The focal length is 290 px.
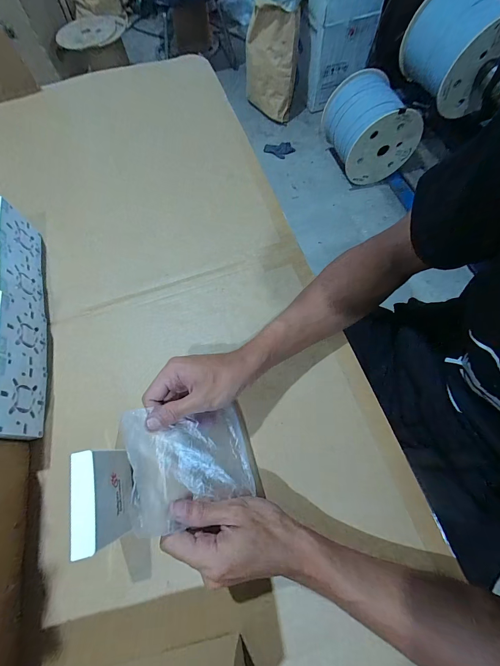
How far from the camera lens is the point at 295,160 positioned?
157.0 cm

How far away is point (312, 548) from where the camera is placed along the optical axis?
275mm

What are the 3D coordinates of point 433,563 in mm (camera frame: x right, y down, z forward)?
(188, 236, 311)

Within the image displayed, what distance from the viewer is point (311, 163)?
1.57 metres

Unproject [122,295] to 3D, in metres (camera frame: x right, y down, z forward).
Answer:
(-0.198, -0.059, 0.455)

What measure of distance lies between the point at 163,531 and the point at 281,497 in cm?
13.9

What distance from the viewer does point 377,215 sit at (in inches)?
54.75

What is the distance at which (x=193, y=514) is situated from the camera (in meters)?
0.27

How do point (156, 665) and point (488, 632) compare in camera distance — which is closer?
point (488, 632)

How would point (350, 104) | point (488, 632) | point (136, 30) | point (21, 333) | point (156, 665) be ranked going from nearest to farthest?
point (488, 632), point (156, 665), point (21, 333), point (350, 104), point (136, 30)

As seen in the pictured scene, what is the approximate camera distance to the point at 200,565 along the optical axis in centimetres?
25.2

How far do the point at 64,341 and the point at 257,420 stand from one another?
1.000ft

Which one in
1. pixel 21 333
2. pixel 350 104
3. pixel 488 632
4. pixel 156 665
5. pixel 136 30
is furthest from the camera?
pixel 136 30

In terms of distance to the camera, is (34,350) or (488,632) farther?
(34,350)

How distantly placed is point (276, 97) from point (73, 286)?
1675 millimetres

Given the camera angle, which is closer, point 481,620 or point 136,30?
point 481,620

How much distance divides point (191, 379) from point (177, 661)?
263mm

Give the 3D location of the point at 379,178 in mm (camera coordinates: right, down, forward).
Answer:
(644, -771, 1458)

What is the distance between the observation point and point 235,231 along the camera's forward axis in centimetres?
48.4

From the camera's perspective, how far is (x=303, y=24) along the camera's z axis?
140.9 cm

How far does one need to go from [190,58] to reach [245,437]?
84.9 centimetres

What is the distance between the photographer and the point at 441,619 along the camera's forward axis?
10.05 inches

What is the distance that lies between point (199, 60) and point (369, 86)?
0.96 meters
